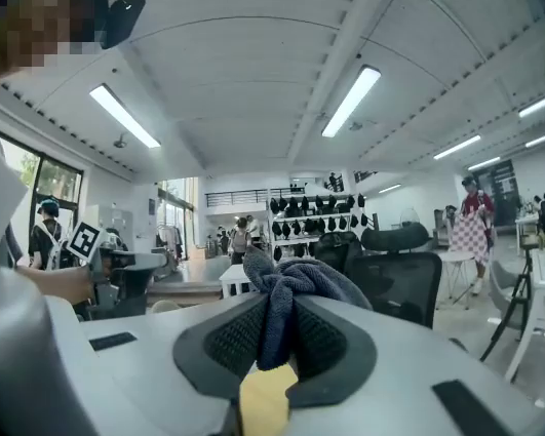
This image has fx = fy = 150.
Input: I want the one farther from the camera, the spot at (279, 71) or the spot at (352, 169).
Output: the spot at (352, 169)
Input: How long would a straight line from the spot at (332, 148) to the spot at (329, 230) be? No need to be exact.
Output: 1.8 m
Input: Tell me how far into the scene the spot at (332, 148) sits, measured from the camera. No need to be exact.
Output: 3.1 m
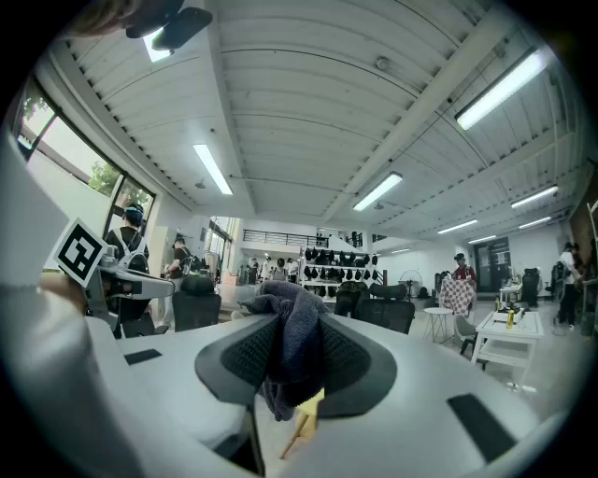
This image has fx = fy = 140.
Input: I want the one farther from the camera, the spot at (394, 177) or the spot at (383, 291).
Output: the spot at (394, 177)
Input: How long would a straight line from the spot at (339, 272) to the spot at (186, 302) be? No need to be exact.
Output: 3.1 m
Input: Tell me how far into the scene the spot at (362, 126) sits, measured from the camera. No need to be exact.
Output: 1.3 m
